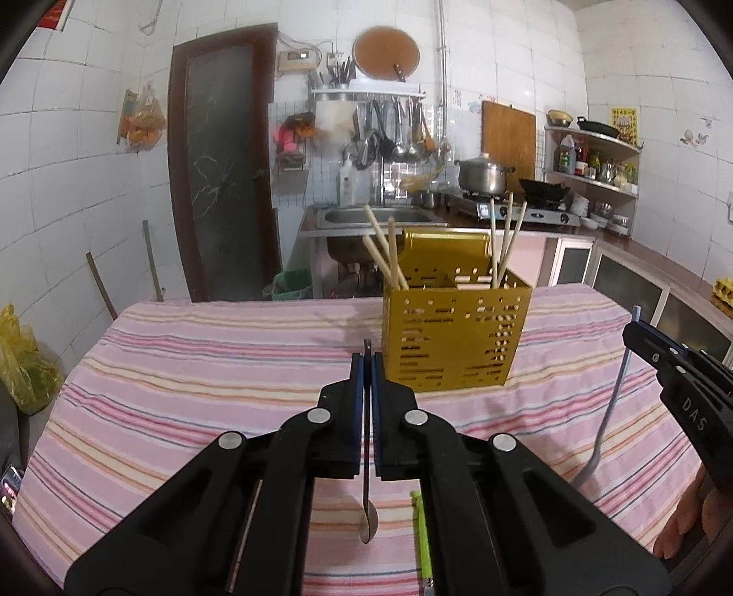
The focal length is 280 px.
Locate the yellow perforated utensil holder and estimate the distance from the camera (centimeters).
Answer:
(453, 339), 27.4 centimeters

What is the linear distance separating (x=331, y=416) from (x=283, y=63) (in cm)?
164.1

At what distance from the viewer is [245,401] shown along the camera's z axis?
27.7 centimetres

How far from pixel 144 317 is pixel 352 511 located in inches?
18.64

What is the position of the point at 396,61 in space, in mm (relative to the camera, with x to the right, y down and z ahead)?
(164, -1254, 1159)

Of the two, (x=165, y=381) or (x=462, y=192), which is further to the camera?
(x=462, y=192)

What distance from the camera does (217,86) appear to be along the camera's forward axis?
43.07 inches

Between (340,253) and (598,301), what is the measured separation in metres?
0.920

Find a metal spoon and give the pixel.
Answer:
(367, 504)

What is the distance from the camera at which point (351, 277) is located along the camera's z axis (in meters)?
1.432

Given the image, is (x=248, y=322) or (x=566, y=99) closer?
(x=248, y=322)

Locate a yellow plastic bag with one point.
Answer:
(23, 361)

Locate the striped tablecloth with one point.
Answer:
(183, 390)

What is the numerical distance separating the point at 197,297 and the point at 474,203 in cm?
169.3

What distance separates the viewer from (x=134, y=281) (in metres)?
1.232

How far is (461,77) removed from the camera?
1.244 meters

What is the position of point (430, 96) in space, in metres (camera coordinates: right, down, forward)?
(0.357, -1.088, 1.281)

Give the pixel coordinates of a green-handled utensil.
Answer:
[423, 540]

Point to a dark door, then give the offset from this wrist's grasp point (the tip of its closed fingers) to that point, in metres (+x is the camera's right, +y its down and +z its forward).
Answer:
(220, 165), offset (-0.812, -0.736, 1.180)

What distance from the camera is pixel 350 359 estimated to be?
354 millimetres

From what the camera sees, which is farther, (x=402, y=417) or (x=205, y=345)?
(x=205, y=345)

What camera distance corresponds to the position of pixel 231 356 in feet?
1.118

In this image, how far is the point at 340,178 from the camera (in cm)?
137.8
